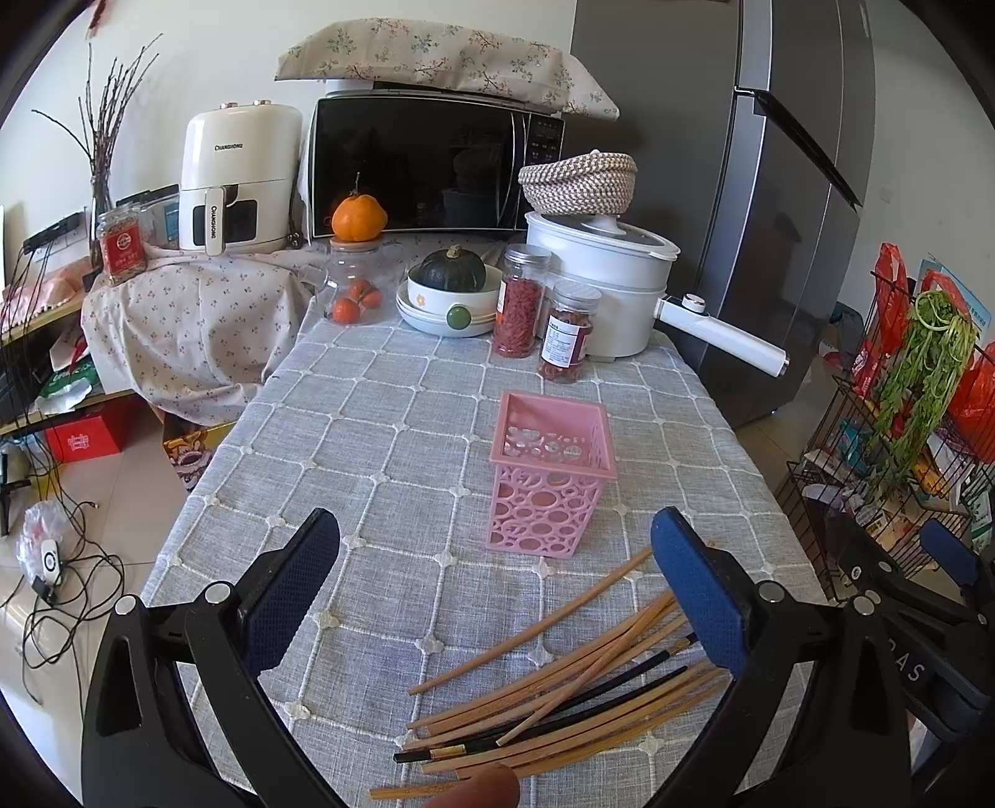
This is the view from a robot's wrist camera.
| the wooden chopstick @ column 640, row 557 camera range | 11.1 inches |
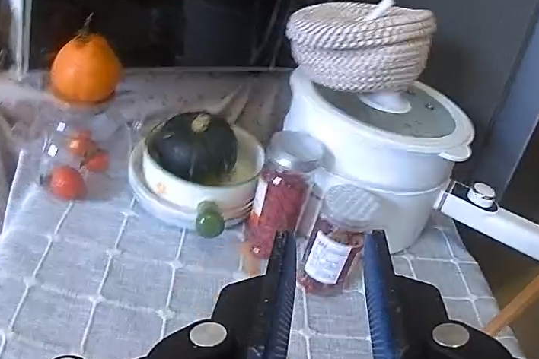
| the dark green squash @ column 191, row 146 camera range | 21.1 inches |
